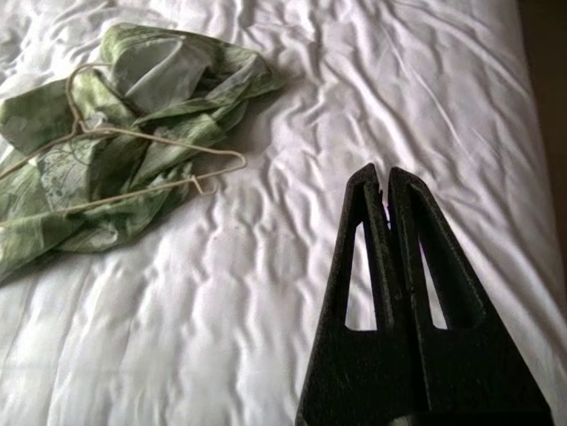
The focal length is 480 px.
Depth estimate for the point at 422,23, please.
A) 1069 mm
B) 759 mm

B

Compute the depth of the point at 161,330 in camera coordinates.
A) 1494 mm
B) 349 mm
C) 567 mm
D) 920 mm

C

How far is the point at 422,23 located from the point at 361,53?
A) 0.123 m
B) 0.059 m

A

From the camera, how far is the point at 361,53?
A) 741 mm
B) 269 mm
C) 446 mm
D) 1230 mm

A

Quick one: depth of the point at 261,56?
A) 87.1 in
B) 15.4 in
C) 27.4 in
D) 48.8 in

C

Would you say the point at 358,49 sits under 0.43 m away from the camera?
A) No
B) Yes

A

